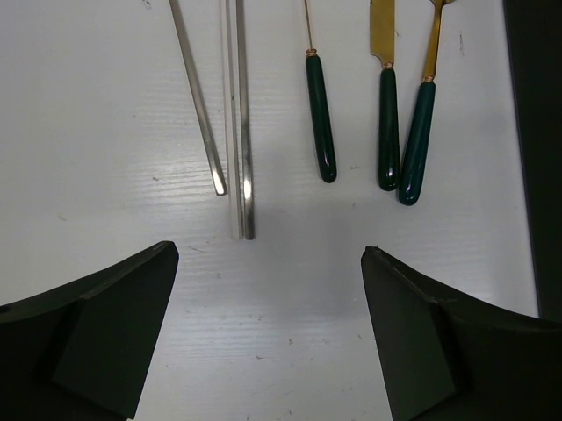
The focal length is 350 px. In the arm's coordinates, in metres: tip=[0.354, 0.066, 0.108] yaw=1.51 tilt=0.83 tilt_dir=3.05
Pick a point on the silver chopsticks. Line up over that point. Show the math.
Silver chopsticks: at (245, 132)
Where the gripper would land: (268, 230)
Error right in the image ≈ -0.015 m
Error up in the image ≈ 0.067 m
Image right, in the arm's axes = (cos(yaw), sin(yaw)) = (cos(1.51), sin(1.51)) = (0.061, 0.998)
Image up, in the arm's axes = (-sin(yaw), cos(yaw)) = (-0.998, 0.061)
Move = error right · image right + error up · image up = -0.015 · (0.061, 0.998) + 0.067 · (-0.998, 0.061) = (-0.068, -0.011) m
New position = tip + move = (0.354, 0.066) + (-0.068, -0.011) = (0.286, 0.055) m
Length of the move = √((-0.068)² + (-0.011)²) = 0.069 m
Lined up to begin with (within 0.02 m)? 0.069 ≥ 0.02, so no
